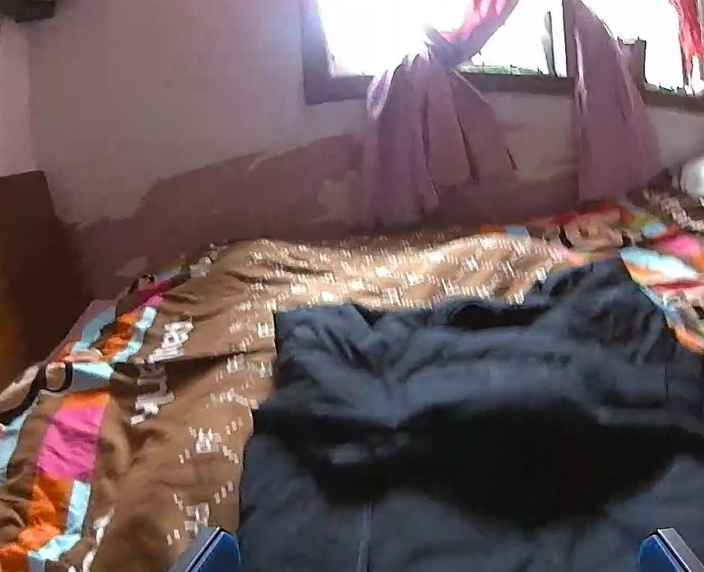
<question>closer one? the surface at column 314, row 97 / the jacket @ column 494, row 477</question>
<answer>The jacket @ column 494, row 477.</answer>
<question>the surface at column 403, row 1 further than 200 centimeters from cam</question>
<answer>No.</answer>
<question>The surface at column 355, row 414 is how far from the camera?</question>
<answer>40.1 centimeters.</answer>
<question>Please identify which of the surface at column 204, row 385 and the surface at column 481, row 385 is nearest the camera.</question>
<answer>The surface at column 481, row 385.</answer>
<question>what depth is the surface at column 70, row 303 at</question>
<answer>132.7 centimeters.</answer>
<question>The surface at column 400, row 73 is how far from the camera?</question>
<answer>135.3 centimeters.</answer>
